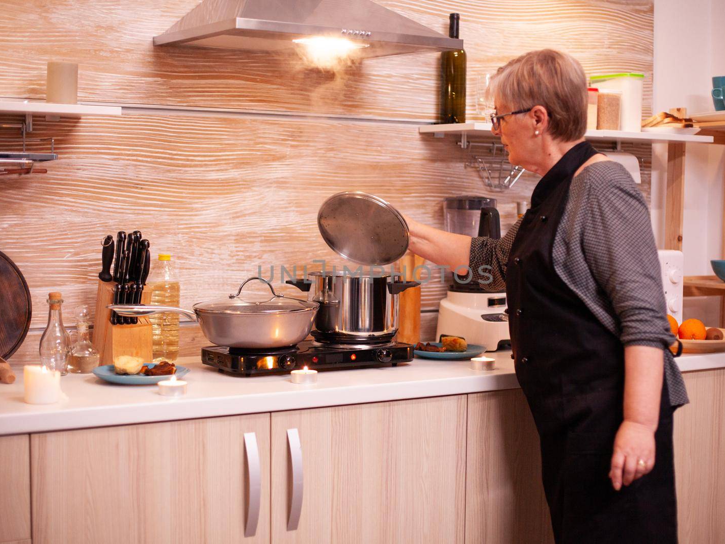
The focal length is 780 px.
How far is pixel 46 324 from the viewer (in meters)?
2.03

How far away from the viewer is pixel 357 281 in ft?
6.62

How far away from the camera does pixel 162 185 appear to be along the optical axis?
2127 millimetres

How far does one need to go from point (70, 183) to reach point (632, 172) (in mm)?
1811

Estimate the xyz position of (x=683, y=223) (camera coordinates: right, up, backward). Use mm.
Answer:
(1198, 183, -2913)

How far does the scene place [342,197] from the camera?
6.53 feet

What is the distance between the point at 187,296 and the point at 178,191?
290mm

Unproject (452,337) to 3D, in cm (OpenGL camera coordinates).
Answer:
(25, -18, -218)

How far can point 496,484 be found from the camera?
6.48 ft

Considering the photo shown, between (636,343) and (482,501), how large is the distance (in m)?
0.66

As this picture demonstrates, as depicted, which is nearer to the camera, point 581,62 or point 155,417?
point 155,417

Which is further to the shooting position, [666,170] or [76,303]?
[666,170]

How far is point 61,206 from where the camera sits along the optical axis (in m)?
2.02

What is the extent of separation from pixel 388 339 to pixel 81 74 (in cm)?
104

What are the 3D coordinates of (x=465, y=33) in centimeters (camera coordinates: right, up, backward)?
(33, 76, -251)

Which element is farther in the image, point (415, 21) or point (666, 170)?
point (666, 170)

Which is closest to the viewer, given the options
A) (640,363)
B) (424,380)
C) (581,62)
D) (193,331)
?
(640,363)

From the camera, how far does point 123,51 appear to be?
80.7 inches

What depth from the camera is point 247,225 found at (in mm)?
2241

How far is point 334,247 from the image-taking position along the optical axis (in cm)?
213

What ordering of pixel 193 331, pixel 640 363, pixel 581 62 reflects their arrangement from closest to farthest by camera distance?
pixel 640 363
pixel 193 331
pixel 581 62

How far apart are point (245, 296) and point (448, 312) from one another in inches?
24.0

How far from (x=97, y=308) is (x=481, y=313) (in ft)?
3.51
